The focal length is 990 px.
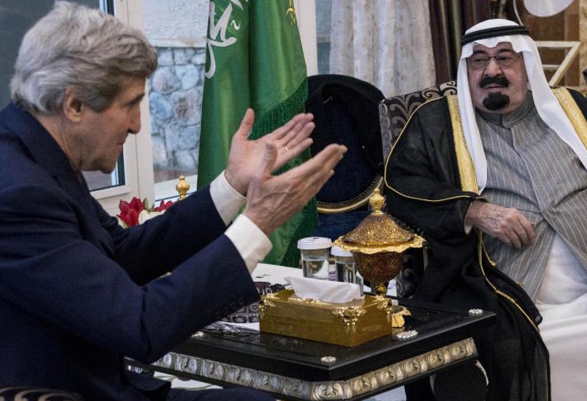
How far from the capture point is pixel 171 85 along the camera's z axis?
6648 mm

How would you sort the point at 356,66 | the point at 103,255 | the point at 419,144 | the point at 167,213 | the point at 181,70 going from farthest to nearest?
the point at 181,70 > the point at 356,66 > the point at 419,144 > the point at 167,213 > the point at 103,255

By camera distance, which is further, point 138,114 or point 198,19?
point 198,19

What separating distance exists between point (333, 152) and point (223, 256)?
32cm

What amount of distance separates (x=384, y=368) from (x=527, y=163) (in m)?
1.35

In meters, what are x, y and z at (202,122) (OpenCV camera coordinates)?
(-0.38, -0.33, 4.17)

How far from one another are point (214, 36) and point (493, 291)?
176cm

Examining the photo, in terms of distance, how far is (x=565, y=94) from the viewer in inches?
135

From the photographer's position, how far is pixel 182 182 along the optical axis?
123 inches

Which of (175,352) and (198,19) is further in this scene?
(198,19)

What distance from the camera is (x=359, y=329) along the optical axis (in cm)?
221

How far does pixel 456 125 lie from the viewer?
3.36m

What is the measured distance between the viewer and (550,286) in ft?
10.2

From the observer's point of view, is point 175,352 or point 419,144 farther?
point 419,144

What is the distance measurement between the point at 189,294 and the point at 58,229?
25 cm

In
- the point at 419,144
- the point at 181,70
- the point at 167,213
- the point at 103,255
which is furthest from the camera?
the point at 181,70

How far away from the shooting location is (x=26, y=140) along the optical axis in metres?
1.74

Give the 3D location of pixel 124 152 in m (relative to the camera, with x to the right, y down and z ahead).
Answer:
(-0.76, -0.21, 4.43)

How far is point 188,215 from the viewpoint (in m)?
2.15

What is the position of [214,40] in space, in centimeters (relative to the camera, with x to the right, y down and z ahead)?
(-33, -66, 411)

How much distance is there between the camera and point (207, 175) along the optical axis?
4159mm

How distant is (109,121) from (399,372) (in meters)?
0.88

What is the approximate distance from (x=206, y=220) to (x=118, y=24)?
1.73 ft
